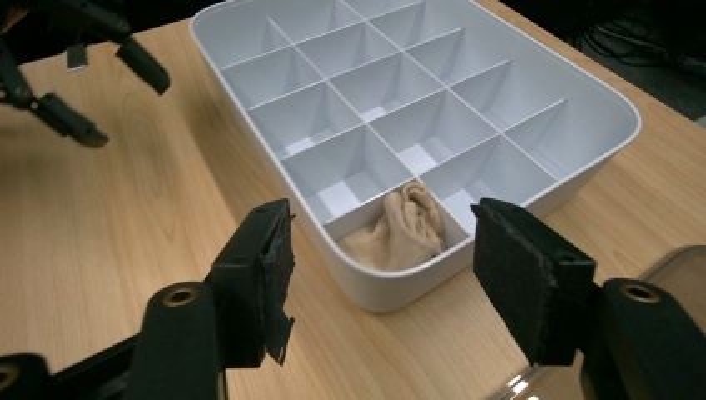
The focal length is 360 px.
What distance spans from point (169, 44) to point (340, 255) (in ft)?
1.292

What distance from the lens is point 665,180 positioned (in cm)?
30.8

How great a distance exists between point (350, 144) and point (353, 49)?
0.142m

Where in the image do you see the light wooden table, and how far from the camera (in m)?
(107,232), 0.286 m

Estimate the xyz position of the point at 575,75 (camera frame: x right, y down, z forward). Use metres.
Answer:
(0.173, -0.097, 0.277)

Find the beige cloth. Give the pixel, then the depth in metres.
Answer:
(398, 230), 0.219 metres

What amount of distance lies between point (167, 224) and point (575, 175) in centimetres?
29.3

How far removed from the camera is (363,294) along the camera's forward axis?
0.215 metres

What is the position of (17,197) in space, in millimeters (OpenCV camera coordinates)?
(-285, -3, 306)

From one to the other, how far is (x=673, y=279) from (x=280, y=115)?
31.8cm

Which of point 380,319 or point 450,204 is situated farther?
point 450,204

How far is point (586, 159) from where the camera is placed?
0.956 ft

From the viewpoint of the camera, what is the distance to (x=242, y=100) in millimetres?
341

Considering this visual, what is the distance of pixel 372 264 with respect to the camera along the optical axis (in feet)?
0.783

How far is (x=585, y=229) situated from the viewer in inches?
11.14

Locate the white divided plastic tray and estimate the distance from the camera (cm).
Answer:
[533, 92], 31.3 cm

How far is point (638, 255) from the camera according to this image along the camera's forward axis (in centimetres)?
27.0

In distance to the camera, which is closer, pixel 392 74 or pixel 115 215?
pixel 115 215

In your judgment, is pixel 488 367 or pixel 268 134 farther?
pixel 268 134

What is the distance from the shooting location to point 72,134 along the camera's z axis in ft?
0.739
